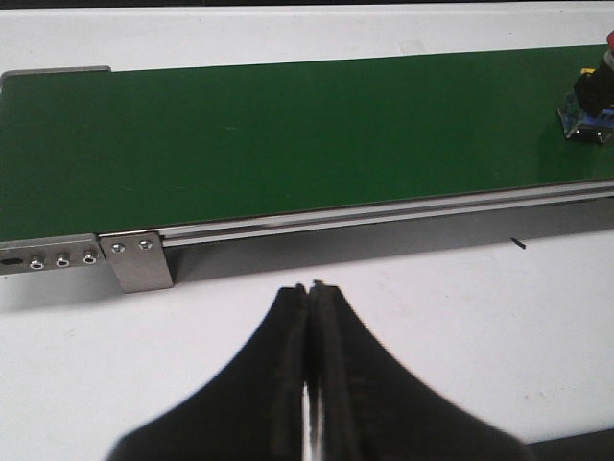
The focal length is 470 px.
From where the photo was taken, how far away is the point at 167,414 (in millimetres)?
64

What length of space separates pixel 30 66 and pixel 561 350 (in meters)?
0.53

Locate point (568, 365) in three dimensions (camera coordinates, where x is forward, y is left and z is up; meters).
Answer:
(0.325, -0.179, -0.107)

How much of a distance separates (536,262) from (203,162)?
268 millimetres

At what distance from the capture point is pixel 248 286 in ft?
1.13

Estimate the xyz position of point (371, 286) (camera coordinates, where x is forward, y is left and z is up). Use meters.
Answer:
(0.351, -0.048, -0.058)

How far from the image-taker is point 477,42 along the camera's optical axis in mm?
551

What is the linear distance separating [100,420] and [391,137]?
0.27m

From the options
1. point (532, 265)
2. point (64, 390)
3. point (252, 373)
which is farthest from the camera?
point (532, 265)

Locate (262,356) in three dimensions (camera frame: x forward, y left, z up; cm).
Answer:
(8.2, 0.8, -2.6)

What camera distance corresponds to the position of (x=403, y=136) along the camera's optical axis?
13.75 inches

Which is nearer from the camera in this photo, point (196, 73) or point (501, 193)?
point (501, 193)

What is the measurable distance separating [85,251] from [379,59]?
0.28 metres

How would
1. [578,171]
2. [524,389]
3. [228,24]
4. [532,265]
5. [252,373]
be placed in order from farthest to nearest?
1. [228,24]
2. [532,265]
3. [578,171]
4. [524,389]
5. [252,373]

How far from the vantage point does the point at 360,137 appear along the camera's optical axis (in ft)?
1.13

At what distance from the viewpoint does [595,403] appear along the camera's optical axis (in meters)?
0.31

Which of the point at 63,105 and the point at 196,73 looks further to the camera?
the point at 196,73

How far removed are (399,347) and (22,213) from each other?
0.25 metres

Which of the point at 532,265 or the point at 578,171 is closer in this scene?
the point at 578,171

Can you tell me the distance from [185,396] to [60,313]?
0.10m

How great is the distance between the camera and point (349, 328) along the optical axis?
9.2 cm

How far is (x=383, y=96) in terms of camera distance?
0.38 metres

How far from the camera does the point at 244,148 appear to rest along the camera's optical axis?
1.083 ft
